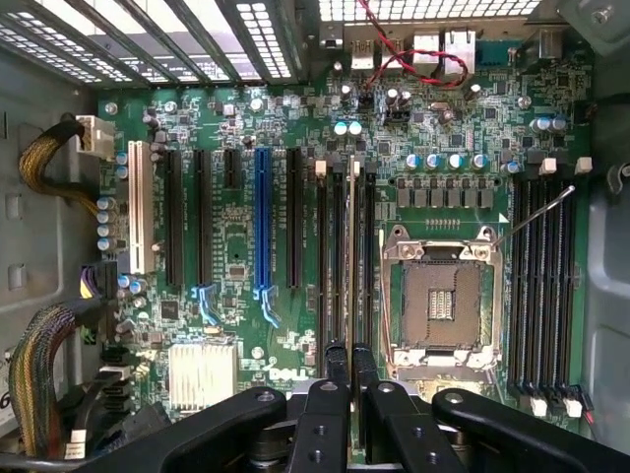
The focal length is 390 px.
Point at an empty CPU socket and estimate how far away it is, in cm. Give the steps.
Position in the image: (439, 301)
Opposite edges: (442, 240), (442, 366)
Apparent size = 366 - 240 = 126 px
Physical size: about 8.0 cm
Depth = focal length * physical size / apparent size = 390 * 8.0 / 126 = 24.8 cm
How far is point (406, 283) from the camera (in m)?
0.251
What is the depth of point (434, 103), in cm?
24.4
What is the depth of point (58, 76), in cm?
23.6
